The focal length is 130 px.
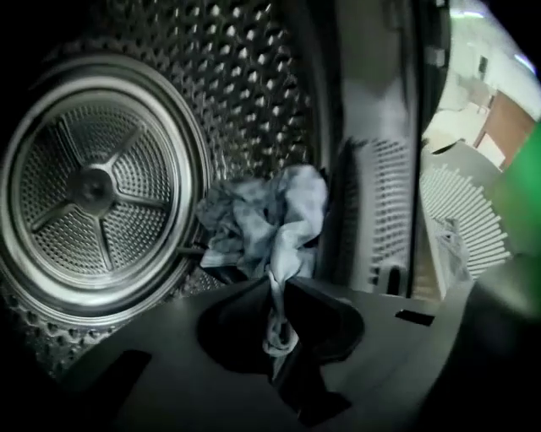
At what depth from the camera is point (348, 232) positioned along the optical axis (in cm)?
9.3

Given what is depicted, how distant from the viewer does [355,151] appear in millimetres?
100

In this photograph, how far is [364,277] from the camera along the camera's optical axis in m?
0.07

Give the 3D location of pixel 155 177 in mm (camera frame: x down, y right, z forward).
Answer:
(-97, -301, 253)

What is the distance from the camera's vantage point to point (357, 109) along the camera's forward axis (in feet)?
0.29

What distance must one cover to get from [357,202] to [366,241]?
0.105 ft

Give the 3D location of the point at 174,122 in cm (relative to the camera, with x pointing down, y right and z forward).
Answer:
(-22.5, -24.0, 22.3)

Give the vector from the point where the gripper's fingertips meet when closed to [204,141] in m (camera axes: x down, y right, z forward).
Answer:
(-0.250, -0.190, 0.178)

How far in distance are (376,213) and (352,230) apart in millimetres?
22

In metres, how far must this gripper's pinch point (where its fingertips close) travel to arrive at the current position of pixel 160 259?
0.34

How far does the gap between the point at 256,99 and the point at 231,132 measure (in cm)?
9.4

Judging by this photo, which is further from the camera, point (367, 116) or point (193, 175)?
point (193, 175)

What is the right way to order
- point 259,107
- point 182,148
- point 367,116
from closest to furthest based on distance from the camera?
1. point 367,116
2. point 259,107
3. point 182,148

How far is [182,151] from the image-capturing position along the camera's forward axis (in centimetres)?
26.6

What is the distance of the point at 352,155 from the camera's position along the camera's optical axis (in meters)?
0.10

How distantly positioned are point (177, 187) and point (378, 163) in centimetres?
40.0

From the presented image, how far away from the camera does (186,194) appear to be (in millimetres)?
302

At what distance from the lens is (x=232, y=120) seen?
0.23 m

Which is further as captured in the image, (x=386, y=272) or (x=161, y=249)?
(x=161, y=249)

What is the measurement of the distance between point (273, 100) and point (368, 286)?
0.884 feet

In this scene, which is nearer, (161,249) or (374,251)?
(374,251)

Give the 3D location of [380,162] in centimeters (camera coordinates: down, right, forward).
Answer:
(-4.6, 9.3, 8.8)

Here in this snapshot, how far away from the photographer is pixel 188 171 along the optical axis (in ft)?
0.96

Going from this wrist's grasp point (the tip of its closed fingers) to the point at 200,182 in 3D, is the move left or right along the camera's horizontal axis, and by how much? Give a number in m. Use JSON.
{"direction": "left", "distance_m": 0.206}

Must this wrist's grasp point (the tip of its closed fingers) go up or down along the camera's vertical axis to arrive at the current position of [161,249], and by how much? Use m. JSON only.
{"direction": "down", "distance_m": 0.035}

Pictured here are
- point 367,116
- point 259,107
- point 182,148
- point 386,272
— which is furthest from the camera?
point 182,148

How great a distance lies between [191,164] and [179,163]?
31 millimetres
